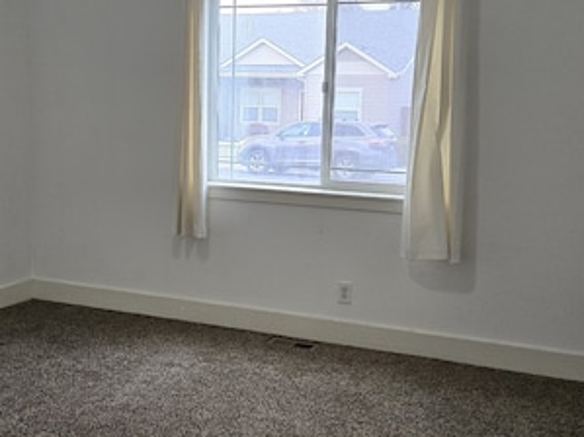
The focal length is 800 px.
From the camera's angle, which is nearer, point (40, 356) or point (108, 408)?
point (108, 408)

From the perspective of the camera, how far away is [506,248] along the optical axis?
3997 mm

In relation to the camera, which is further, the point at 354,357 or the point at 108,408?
the point at 354,357

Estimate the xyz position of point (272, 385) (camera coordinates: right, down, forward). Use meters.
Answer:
(-0.09, 0.78, 3.69)

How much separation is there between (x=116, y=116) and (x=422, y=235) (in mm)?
2000

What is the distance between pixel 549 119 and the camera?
386 cm

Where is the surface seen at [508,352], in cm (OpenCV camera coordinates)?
(108, 67, 404)

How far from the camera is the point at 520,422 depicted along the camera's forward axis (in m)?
3.36

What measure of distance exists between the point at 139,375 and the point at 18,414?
664 millimetres

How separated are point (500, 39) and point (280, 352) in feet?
6.28

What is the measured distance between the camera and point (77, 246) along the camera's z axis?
196 inches

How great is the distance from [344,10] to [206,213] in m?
1.36

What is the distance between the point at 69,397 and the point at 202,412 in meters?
0.62

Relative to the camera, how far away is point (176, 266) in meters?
4.74

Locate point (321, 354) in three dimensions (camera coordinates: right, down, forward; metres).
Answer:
(0.15, 0.72, 4.20)

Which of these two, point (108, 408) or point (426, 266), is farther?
point (426, 266)

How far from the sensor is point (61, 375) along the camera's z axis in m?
3.72

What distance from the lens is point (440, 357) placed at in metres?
4.17

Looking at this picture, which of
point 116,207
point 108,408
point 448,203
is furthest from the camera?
point 116,207

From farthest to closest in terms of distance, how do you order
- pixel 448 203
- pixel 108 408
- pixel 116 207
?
pixel 116 207 > pixel 448 203 > pixel 108 408

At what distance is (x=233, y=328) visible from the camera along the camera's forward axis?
4.61 meters

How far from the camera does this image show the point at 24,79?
495 cm

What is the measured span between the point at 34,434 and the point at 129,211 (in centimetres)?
198
